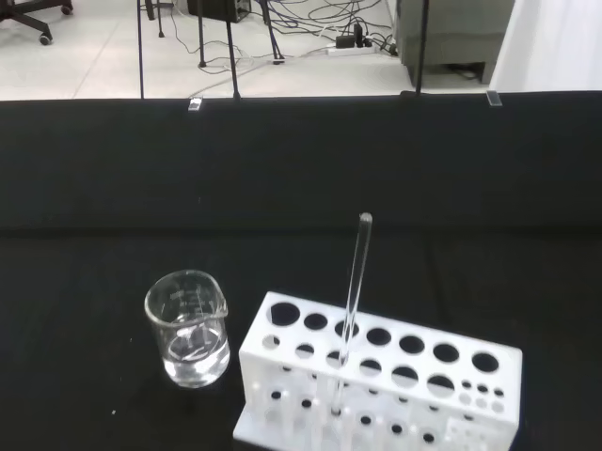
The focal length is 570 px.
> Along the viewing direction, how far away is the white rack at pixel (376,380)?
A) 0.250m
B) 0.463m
B)
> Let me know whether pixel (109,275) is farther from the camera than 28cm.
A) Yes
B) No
A)
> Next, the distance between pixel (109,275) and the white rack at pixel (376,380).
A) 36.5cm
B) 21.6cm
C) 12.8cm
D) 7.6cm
A)
